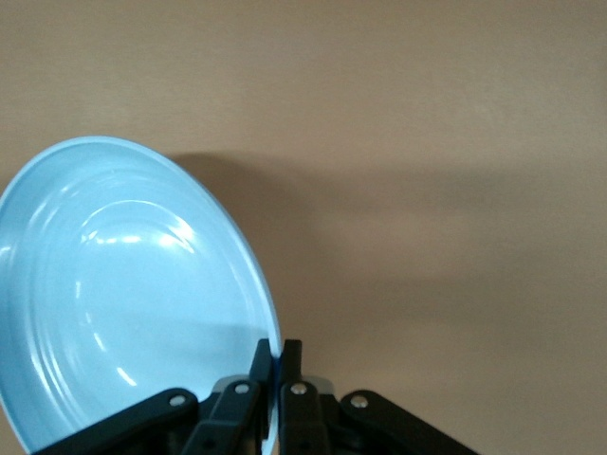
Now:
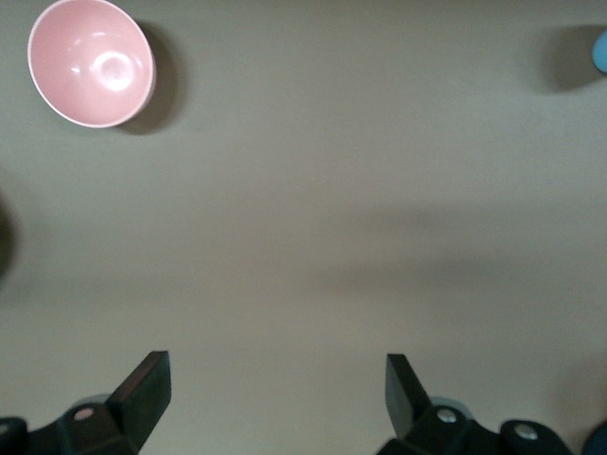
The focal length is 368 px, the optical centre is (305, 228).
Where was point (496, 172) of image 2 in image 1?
[556, 277]
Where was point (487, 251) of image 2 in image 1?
[532, 409]
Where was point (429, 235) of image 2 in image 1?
[430, 383]
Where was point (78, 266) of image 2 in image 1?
out of view
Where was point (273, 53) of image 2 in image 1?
[126, 57]
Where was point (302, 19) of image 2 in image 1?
out of view
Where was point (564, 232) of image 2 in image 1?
out of view
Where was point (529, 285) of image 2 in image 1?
out of view
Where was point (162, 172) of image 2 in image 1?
out of view
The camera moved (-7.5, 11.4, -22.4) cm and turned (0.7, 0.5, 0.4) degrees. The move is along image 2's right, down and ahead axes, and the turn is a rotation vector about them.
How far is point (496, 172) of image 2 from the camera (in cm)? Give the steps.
Match in image 1: (556, 277)
Lens distortion: small
Without the rotation = (556, 277) rotated by (-0.7, -0.5, -0.4) degrees = (552, 280)
Shift in y = 280 - 172 = 108 px
Pixels from centre = 280 - 228 = 52 px
Depth = (focal length × move down - pixels from centre × move ahead) / shift = (368 × 11.4 - 52 × (-22.4)) / 108 = (4195.2 - (-1164.8)) / 108 = 5360 / 108 = 49.6 cm
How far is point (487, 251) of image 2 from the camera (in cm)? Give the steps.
Match in image 1: (532, 409)
Lens distortion: small
Without the rotation = (532, 409) rotated by (-0.7, -0.5, -0.4) degrees = (530, 412)
Shift in y = 412 - 251 = 161 px
Pixels from centre = 412 - 228 = 184 px
Depth = (focal length × move down - pixels from centre × move ahead) / shift = (368 × 11.4 - 184 × (-22.4)) / 161 = (4195.2 - (-4121.6)) / 161 = 8316.8 / 161 = 51.7 cm
